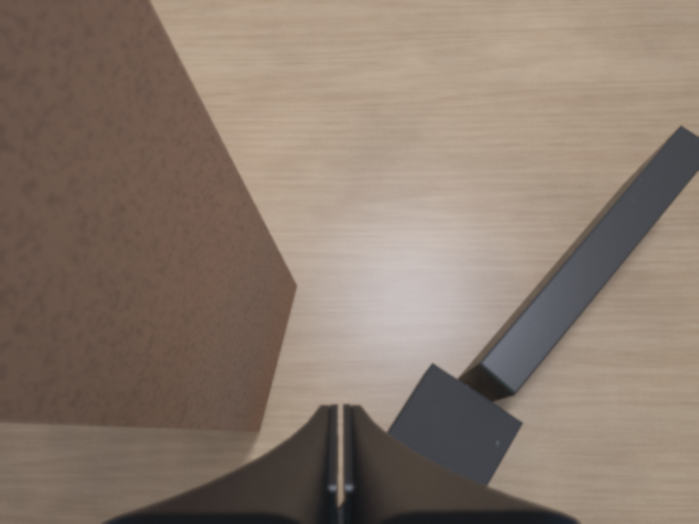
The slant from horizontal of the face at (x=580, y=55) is 0 deg.
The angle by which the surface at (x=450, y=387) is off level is 0 deg.
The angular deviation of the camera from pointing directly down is 18 deg.
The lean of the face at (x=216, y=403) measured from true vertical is 0 deg.
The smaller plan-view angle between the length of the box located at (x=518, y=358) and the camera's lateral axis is 47 deg.
